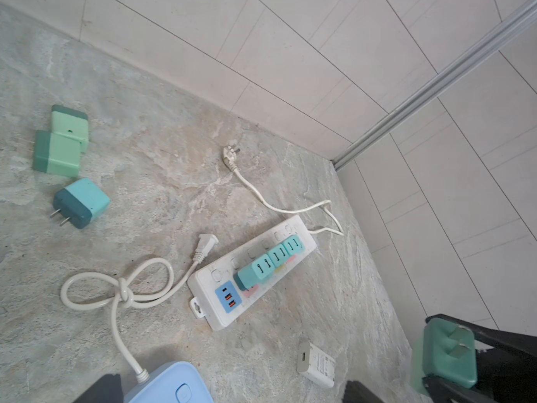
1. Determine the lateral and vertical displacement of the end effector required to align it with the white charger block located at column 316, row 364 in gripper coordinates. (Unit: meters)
right: 0.126 m / down: 0.262 m
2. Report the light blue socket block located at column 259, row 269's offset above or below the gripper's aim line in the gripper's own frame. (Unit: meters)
down: 0.108 m
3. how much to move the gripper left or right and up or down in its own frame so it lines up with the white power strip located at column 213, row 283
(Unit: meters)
left: 0.029 m / down: 0.123 m
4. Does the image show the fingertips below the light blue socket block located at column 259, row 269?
yes
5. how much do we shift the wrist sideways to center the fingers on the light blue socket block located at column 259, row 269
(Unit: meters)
right: 0.032 m
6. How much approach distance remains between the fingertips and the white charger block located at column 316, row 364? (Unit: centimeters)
approximately 21.1 cm
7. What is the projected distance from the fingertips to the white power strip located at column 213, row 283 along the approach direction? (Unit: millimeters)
approximately 218 mm
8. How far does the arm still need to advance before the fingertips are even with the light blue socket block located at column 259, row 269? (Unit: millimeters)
approximately 227 mm
